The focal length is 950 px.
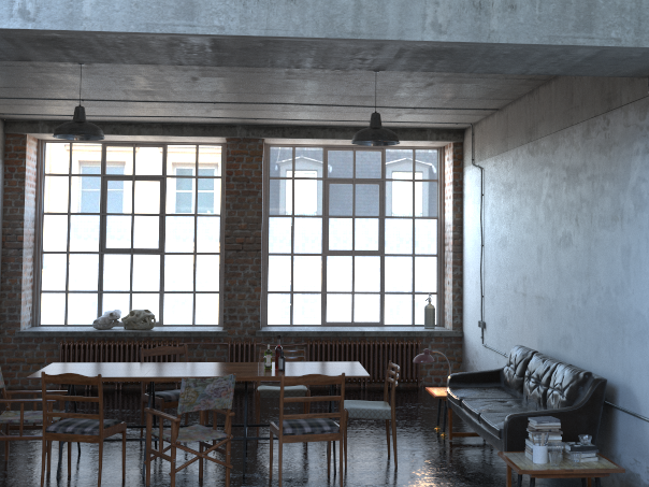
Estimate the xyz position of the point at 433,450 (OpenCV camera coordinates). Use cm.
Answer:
(113, 213, 993)

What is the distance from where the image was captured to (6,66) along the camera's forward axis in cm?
973

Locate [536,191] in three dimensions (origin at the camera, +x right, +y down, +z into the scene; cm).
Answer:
(236, -57, 1050)

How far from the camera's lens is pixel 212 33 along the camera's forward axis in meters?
5.97

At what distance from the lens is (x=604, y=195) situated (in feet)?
27.5

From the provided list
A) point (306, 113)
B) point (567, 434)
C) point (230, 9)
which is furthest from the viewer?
point (306, 113)

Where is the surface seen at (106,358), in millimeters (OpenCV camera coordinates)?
(-3123, 1643, 13967)

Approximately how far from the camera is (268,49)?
643 centimetres

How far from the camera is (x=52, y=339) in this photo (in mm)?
14142

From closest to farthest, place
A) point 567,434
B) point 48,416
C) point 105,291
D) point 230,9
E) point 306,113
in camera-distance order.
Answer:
point 230,9, point 567,434, point 48,416, point 306,113, point 105,291

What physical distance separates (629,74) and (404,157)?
817 centimetres

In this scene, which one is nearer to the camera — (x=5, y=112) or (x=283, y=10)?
(x=283, y=10)

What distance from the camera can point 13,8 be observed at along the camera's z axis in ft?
19.4

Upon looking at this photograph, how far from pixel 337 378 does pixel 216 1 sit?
12.2 ft

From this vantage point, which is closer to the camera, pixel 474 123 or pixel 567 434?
pixel 567 434

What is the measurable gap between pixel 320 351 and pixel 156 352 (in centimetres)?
427

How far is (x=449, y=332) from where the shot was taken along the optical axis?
47.2ft

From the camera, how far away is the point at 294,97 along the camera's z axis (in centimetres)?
1151

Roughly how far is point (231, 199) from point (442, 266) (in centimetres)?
353

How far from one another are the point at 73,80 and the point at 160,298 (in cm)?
521

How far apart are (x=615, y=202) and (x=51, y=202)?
9570 millimetres

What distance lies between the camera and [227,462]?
8.35 meters

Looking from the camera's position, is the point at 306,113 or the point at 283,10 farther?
the point at 306,113
